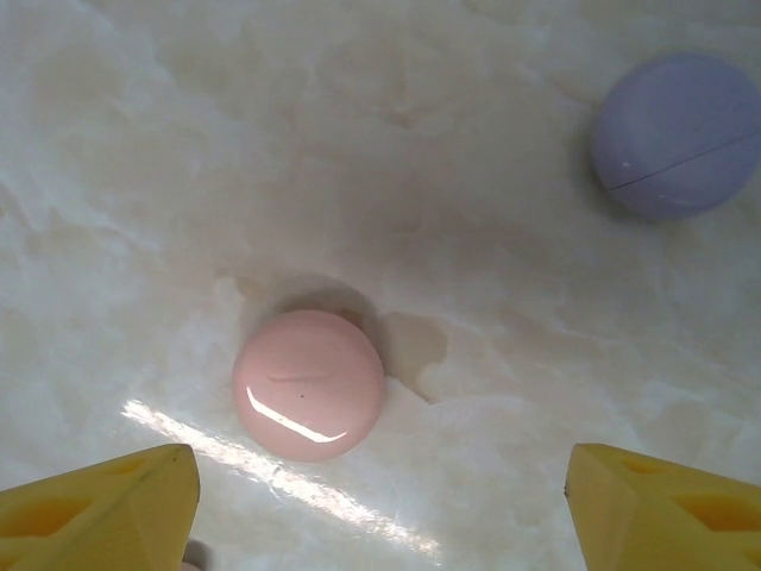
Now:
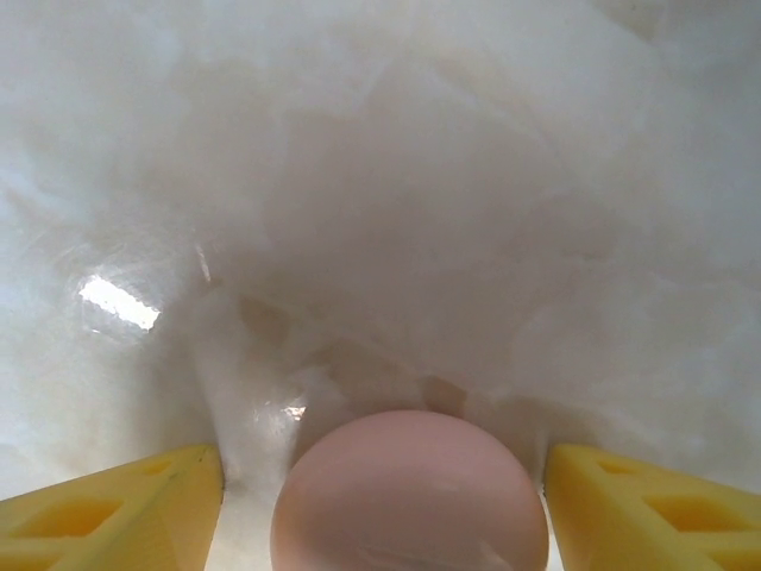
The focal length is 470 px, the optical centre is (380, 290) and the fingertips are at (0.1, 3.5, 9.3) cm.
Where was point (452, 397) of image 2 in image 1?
[355, 318]
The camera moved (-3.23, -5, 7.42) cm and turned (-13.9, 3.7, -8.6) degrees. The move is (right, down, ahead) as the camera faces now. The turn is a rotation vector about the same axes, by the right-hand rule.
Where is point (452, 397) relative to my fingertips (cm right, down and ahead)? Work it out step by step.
Match in image 1: (355, 318)
Lens distortion: small
With the camera's turn undone = (355, 318) rotated by (13.9, -3.7, 8.6) degrees = (328, 197)
Disparity in y = 197 - 397 = -200 px
Pixels from centre = 197 - 290 = -93 px
Depth = (focal length · move down - pixels from centre · move ahead) / disparity = (470 · (-5) - (-93) · 7.42) / (-200) = (-2350 - (-690.06)) / (-200) = -1659.94 / (-200) = 8.3 cm
Right of the camera = (x - centre x) · depth / focal length = (452 - 380) · 8.3 / 470 = 1.3 cm
Down from the camera = (y - centre y) · depth / focal length = (397 - 290) · 8.3 / 470 = 1.9 cm
Offset = (right, down, depth) - fingertips = (1.3, 1.9, 8.3) - (0.1, 3.5, 9.3) = (1.2, -1.6, -1.0) cm
Is that point where the fingertips would close? no
